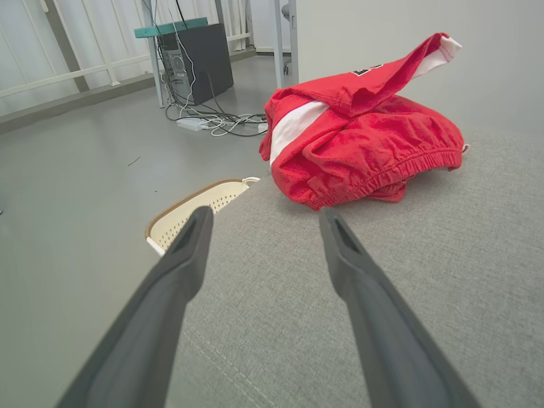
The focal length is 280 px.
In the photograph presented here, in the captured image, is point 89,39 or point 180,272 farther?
point 89,39

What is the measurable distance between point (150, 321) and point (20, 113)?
95.68 inches

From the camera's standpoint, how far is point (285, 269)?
0.790 feet

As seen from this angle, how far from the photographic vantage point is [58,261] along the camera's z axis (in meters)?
0.786

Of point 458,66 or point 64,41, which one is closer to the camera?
point 458,66

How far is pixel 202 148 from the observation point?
1253 millimetres

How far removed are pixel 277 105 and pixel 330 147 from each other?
0.275 ft

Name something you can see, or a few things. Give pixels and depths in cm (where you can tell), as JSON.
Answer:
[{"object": "basket", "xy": [193, 203]}, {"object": "garment", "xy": [365, 147], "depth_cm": 23.9}]

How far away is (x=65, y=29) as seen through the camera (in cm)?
171.9

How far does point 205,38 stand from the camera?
62.38 inches

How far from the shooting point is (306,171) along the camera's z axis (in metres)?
0.255

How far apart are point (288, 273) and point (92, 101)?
241.3 centimetres

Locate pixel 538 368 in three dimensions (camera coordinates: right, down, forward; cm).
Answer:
(15.7, 9.7, 15.3)

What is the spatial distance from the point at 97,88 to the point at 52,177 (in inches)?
44.64

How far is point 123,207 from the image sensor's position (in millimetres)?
955

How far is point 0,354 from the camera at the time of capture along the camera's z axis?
55.7 cm

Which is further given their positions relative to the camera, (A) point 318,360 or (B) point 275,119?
(B) point 275,119

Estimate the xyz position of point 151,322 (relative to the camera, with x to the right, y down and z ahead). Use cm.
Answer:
(-2.7, 2.7, 6.3)
